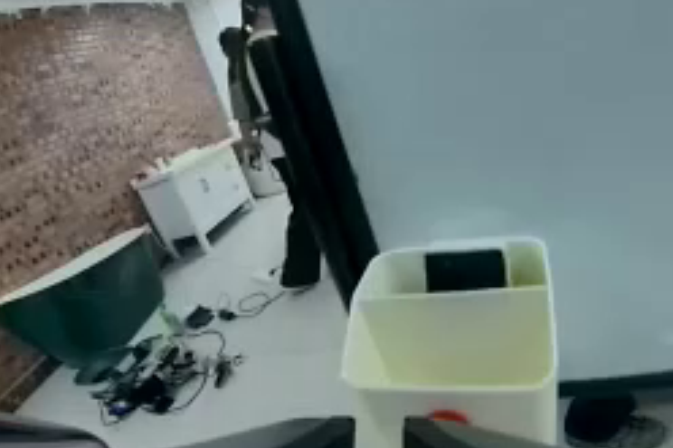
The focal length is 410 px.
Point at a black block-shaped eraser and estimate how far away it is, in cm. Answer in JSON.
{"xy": [468, 264], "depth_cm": 26.3}
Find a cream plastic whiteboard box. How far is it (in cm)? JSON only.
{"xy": [449, 346], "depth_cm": 24.4}
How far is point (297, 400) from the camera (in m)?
1.525
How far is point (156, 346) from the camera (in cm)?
204.4
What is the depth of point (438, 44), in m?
0.219
